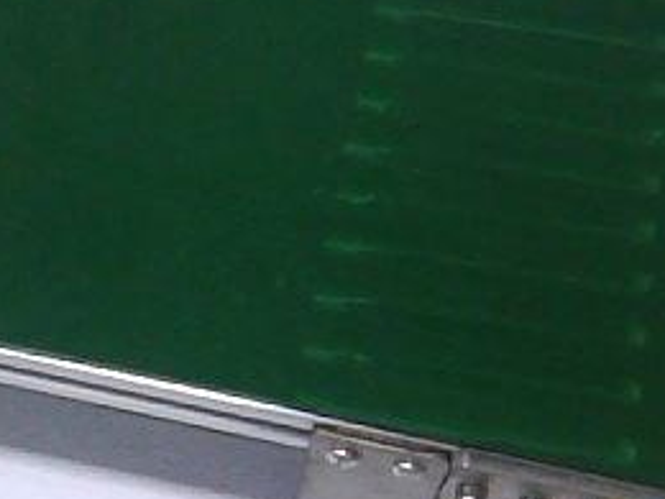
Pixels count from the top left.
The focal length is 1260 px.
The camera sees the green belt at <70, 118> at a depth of 32.0 centimeters.
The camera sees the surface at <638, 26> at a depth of 35.1 centimeters.
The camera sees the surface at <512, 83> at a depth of 33.8 centimeters.
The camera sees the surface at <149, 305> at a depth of 29.7 centimeters.
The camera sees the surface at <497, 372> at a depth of 29.7 centimeters.
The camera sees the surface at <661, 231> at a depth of 32.0 centimeters.
